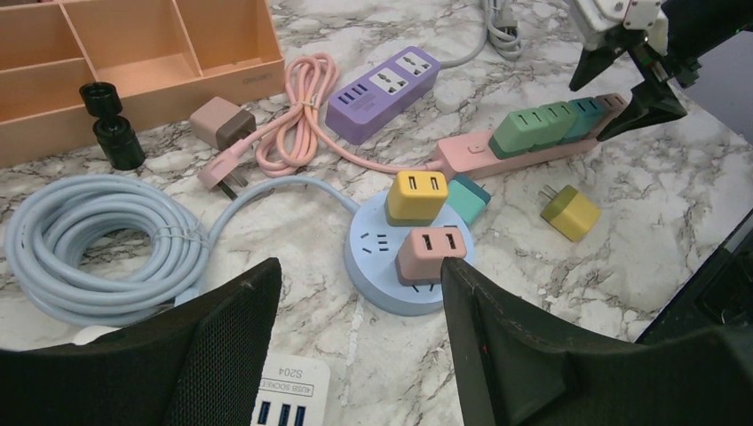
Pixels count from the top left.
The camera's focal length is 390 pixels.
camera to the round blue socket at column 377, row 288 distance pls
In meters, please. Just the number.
0.293

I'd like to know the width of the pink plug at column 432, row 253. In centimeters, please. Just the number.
5.1

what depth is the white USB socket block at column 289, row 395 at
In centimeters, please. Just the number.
24.0

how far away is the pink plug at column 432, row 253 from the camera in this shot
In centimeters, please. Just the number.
26.5

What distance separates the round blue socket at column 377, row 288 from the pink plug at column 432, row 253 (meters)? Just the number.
0.056

